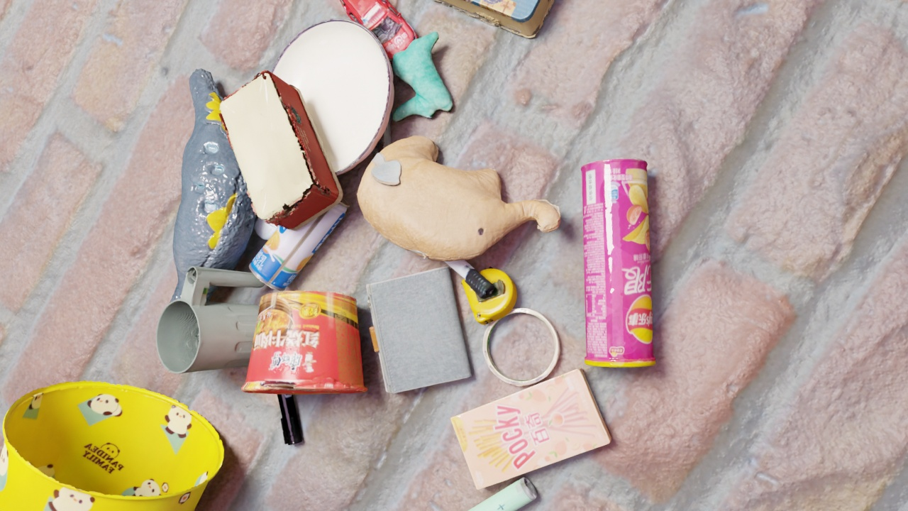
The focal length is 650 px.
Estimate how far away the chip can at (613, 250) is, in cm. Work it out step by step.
Edges: (614, 159), (620, 367)
Actual span across the view ≈ 21.8 cm
Span in the image = √((620 − 614)² + (367 − 159)²) = 208 px
Depth = focal length × actual span ÷ span in the image = 650 × 21.8 ÷ 208 = 68.1 cm
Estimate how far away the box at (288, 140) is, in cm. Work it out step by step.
Edges: (245, 84), (308, 222)
Actual span across the view ≈ 17.2 cm
Span in the image = √((308 − 245)² + (222 − 84)²) = 152 px
Depth = focal length × actual span ÷ span in the image = 650 × 17.2 ÷ 152 = 73.6 cm
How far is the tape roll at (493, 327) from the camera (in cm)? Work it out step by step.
Edges: (523, 307), (523, 386)
Actual span across the view ≈ 8.9 cm
Span in the image = 386 − 307 = 79 px
Depth = focal length × actual span ÷ span in the image = 650 × 8.9 ÷ 79 = 73.2 cm
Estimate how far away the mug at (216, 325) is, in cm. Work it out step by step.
Edges: (159, 320), (256, 320)
Actual span across the view ≈ 11.6 cm
Span in the image = 256 − 159 = 97 px
Depth = focal length × actual span ÷ span in the image = 650 × 11.6 ÷ 97 = 77.7 cm
